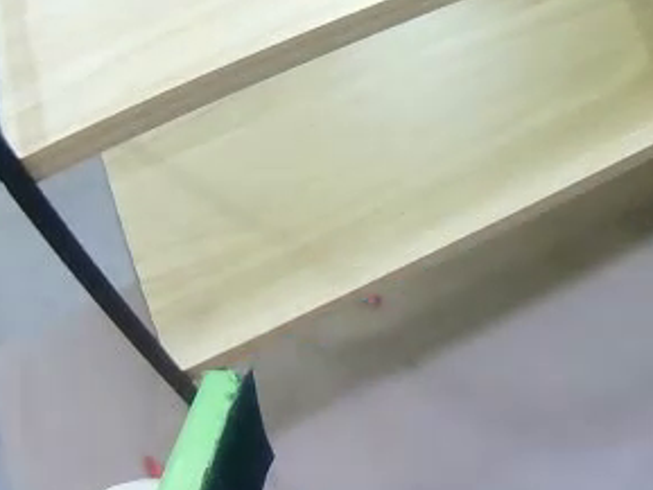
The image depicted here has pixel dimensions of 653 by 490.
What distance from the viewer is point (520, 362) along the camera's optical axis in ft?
1.86

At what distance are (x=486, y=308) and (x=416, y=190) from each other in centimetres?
16.3

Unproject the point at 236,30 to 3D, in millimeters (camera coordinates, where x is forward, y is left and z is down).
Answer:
(298, 35, -79)

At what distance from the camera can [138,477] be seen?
58.0 cm

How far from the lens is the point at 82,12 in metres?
0.32

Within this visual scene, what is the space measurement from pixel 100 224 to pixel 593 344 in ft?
4.31

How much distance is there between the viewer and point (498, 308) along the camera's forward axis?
1.945 ft

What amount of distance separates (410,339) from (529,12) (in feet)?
0.82

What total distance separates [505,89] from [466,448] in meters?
0.24

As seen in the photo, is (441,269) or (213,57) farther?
(441,269)

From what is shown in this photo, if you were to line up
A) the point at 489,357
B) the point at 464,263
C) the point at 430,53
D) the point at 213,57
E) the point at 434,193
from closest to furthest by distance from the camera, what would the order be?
the point at 213,57 → the point at 434,193 → the point at 430,53 → the point at 489,357 → the point at 464,263

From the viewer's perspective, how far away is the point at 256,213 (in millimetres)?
483

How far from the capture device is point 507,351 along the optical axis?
57.5cm

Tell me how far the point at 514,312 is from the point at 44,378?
37.6cm

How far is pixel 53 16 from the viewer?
32.3cm

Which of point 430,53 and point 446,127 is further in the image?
point 430,53

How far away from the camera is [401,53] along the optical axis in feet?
1.74

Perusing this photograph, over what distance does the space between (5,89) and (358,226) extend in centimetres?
22.2

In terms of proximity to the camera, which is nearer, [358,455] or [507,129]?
[507,129]

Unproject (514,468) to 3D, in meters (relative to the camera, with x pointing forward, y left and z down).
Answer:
(0.530, -0.122, 0.153)

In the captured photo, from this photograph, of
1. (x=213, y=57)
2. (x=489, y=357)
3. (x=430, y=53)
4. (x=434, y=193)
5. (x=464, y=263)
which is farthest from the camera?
(x=464, y=263)

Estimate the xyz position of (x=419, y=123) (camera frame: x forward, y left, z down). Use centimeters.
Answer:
(49.5, -5.6, -7.4)

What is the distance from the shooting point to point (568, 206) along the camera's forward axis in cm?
62.6
